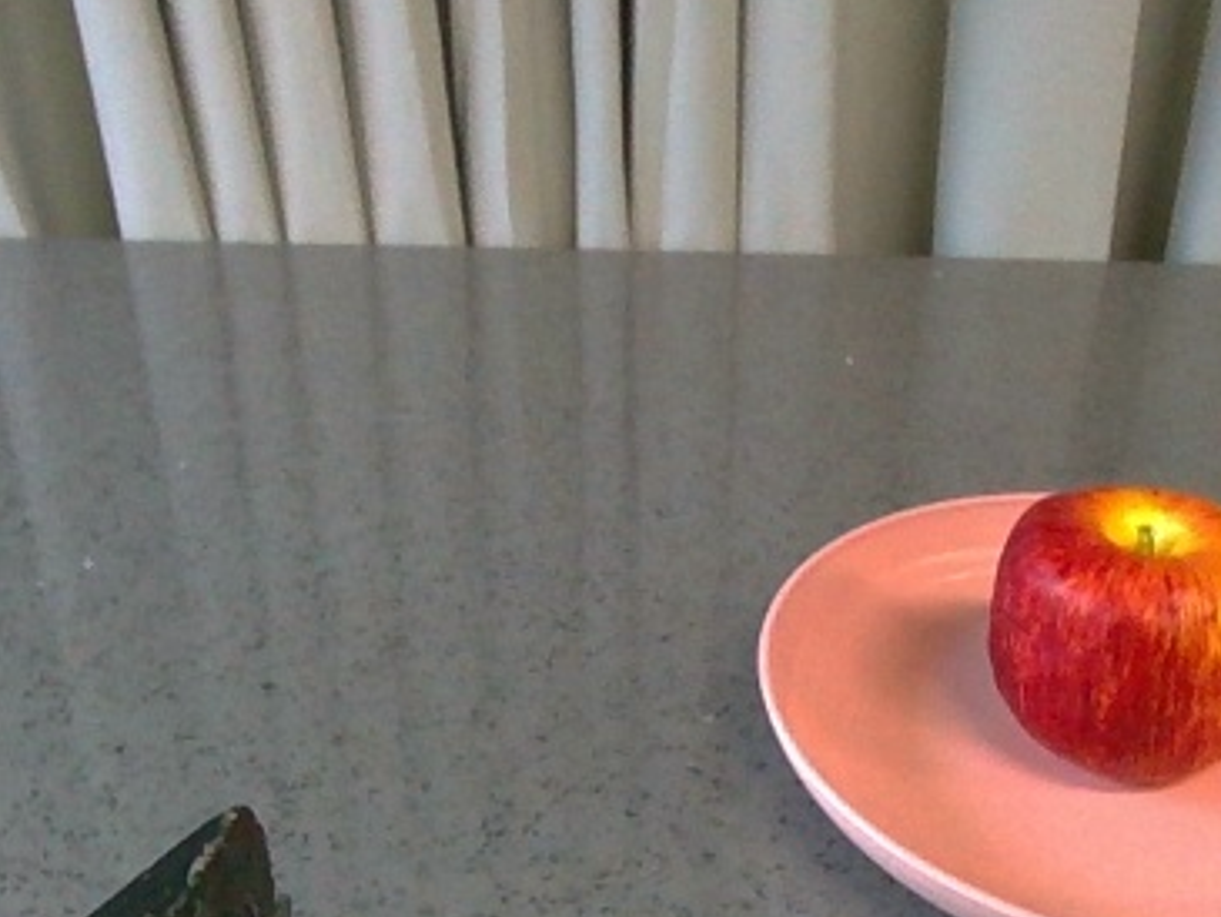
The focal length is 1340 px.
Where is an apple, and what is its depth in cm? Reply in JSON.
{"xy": [1139, 594], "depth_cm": 30.4}
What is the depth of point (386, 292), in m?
0.674
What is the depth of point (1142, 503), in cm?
33.5
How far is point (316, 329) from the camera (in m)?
0.625
